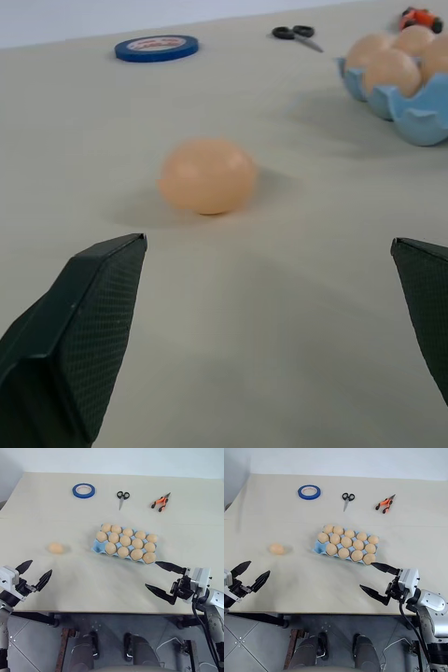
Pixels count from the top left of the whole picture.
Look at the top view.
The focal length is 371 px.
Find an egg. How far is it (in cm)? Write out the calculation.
Pixel: (208, 176)
Endpoints: (162, 165), (255, 187)
Span in the image = √((255 − 162)² + (187 − 165)²) = 96 px
Physical span ≈ 5.2 cm
Distance = focal length × physical span / span in the image = 371 × 5.2 / 96 = 20.1 cm
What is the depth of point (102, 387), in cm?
7.1
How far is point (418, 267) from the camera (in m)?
0.090
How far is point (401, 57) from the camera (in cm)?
27.2
